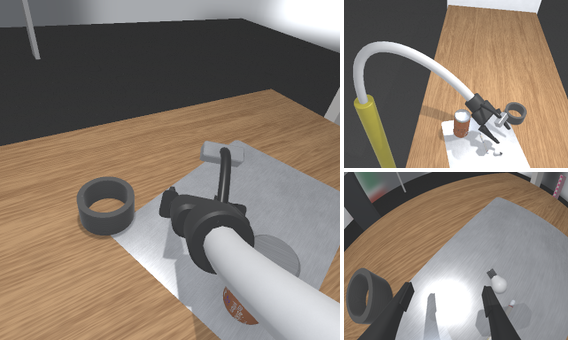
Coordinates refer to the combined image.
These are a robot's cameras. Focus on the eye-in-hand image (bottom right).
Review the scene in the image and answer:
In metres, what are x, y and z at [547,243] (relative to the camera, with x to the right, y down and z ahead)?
(0.202, -0.027, 0.159)

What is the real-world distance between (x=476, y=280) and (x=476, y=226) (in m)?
0.112

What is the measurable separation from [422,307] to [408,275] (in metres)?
0.063

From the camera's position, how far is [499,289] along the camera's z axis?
0.117 m

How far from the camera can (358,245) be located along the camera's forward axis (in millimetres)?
238

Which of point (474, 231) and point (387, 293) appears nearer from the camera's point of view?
point (387, 293)

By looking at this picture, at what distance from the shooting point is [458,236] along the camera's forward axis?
190mm

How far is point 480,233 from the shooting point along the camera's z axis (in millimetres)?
189

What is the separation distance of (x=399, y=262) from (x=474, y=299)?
0.152 metres

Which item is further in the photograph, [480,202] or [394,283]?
[480,202]

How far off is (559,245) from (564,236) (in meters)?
0.062

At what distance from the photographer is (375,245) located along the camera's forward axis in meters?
0.216

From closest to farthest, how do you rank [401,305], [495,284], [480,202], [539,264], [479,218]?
[401,305]
[495,284]
[539,264]
[479,218]
[480,202]

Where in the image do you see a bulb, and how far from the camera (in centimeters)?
(497, 281), 12.1 centimeters

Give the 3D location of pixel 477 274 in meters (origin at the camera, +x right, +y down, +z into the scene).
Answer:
(0.032, 0.028, 0.150)

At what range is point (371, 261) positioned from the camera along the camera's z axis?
192 millimetres

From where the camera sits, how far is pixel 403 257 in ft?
0.602

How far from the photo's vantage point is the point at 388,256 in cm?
19.1
